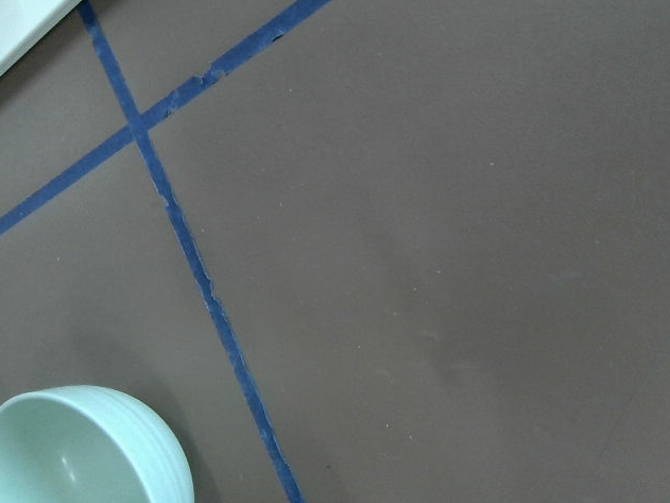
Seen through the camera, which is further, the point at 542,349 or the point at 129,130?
the point at 129,130

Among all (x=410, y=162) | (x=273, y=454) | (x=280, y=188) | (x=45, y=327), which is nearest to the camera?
(x=410, y=162)

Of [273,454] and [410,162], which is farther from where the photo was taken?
[273,454]

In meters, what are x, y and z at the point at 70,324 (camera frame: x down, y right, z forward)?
(0.047, -0.171, 0.318)

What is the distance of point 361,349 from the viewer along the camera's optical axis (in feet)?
0.80

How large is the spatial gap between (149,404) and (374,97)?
22.4 centimetres

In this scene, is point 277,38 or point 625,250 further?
point 277,38

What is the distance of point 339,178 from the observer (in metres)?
0.24

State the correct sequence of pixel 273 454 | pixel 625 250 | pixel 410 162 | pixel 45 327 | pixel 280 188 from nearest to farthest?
pixel 625 250, pixel 410 162, pixel 280 188, pixel 273 454, pixel 45 327

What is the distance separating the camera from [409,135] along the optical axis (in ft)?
0.73

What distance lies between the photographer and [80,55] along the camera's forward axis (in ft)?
0.94

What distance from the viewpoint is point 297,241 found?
250 mm

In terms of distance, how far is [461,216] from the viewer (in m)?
0.22

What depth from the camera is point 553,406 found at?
0.21 metres

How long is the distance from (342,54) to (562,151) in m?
0.11

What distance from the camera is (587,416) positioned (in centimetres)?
20.9

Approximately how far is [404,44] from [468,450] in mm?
188

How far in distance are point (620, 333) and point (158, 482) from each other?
0.22 metres

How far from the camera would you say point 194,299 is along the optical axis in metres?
0.28

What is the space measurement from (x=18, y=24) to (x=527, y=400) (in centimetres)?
35.3

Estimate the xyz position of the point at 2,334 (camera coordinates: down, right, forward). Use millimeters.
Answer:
(58, -234, 345)

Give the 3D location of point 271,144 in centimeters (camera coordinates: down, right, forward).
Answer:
(-5.4, -3.2, 24.8)

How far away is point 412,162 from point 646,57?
0.10 meters
